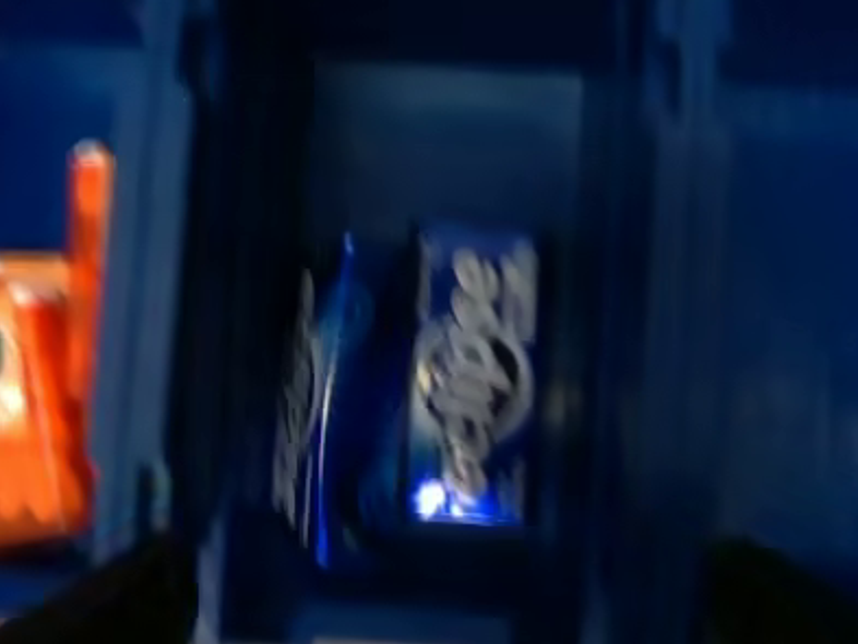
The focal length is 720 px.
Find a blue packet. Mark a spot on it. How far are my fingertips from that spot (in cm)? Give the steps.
Where the fingertips would meet: pixel (461, 538), depth ≈ 9.9 cm
Blue packet: pixel (470, 442), depth ≈ 18.1 cm
Forward = object depth - fingertip depth = 18.1 - 9.9 = 8.2 cm
Right of the fingertips ≈ 0.3 cm
Down from the fingertips ≈ 0.1 cm
Total distance = sqrt(forward^2 + right^2 + down^2) = sqrt(8.2^2 + 0.3^2 + 0.1^2) = 8.2 cm
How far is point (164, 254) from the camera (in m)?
0.129
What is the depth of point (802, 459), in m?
0.202
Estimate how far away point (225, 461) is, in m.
0.163
